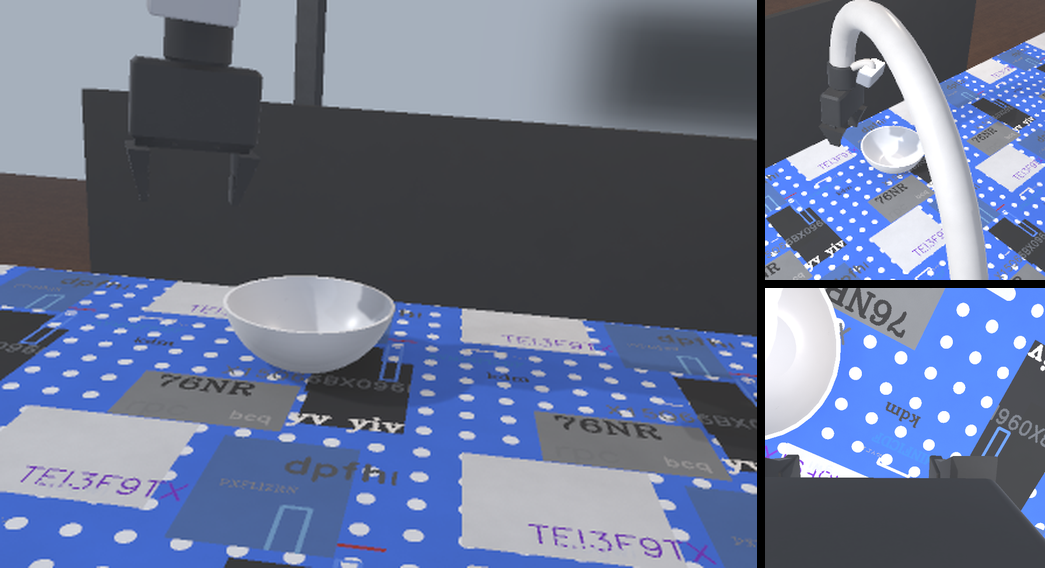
Going straight from the bowl near (769,359) to pixel (932,447) covers 16.5 cm.
Seen from the camera, the bowl near (769,359) lies at a depth of 24.1 cm.
Pixel (880,463) has a depth from the camera of 27.7 cm.
Pixel (932,447) appears at a camera distance of 28.0 cm.
From the lens, pixel (895,297) is about 24.6 cm away.
